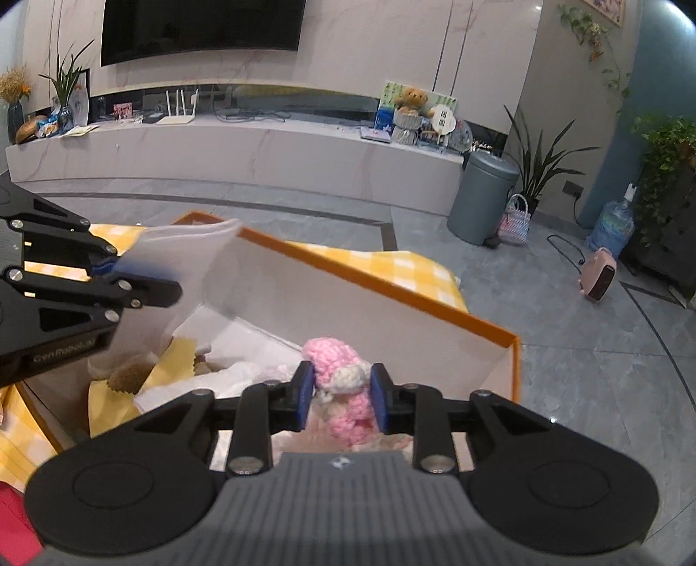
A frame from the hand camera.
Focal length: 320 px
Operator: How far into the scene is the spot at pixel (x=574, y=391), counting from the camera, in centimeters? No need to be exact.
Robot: 84 cm.
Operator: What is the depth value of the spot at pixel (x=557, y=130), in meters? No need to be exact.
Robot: 1.43 m.
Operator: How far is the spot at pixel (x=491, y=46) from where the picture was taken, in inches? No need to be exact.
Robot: 47 in.
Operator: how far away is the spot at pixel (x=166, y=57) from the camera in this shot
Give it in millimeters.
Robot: 1247 mm.
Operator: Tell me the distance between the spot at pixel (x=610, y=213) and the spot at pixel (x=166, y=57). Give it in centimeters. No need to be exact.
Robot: 285 cm.
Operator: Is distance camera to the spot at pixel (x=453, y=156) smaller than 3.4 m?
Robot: Yes.
